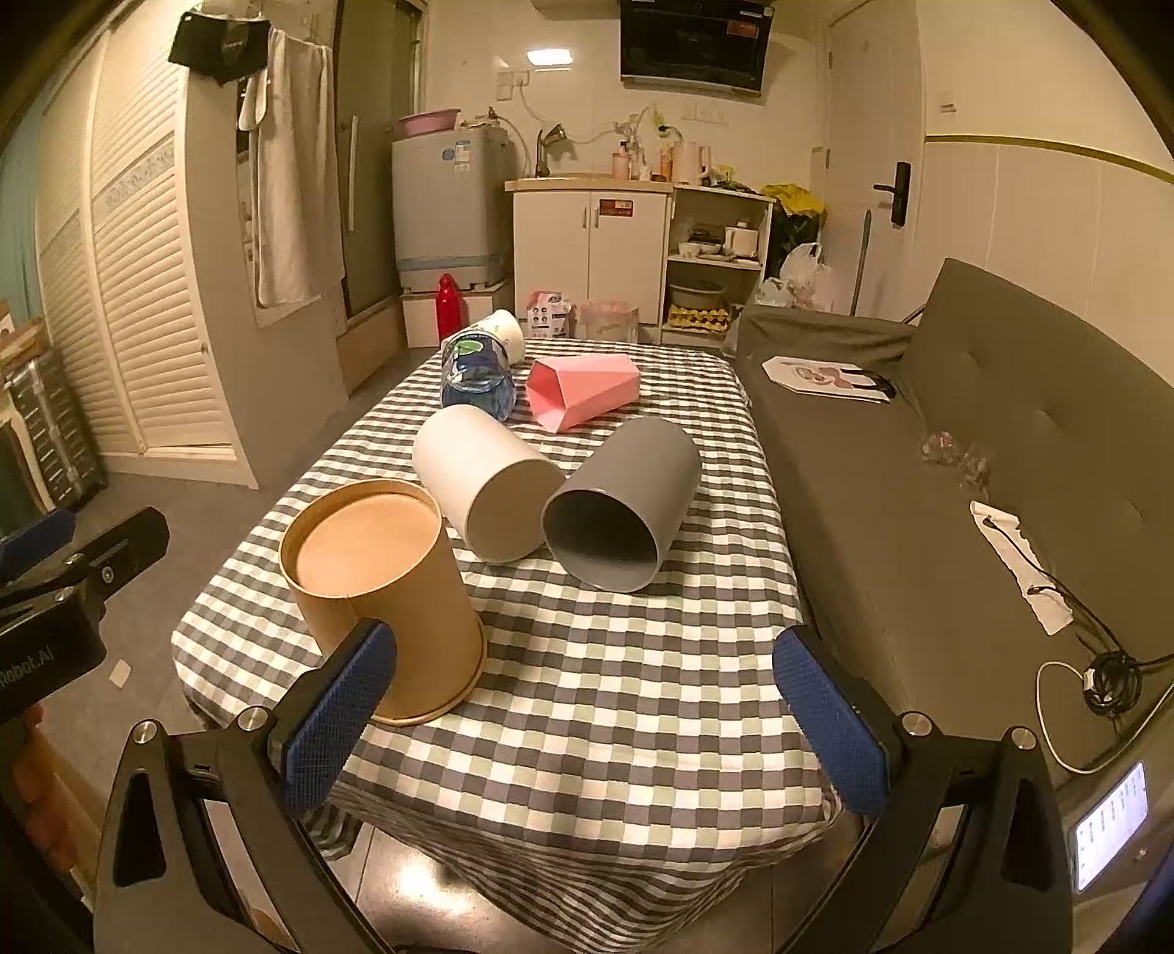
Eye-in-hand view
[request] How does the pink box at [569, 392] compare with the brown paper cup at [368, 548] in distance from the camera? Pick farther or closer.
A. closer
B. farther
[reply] B
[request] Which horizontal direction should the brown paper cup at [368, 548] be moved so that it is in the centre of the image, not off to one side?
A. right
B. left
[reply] A
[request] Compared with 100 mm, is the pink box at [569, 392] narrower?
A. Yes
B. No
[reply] A
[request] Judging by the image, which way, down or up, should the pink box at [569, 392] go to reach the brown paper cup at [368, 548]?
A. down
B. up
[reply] A
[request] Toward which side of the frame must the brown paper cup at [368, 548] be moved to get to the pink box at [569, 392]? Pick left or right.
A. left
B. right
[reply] B
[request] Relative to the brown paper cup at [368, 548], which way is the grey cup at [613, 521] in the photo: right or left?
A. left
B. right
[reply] B
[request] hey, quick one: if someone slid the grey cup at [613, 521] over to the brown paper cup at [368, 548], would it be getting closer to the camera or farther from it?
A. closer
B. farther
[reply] A
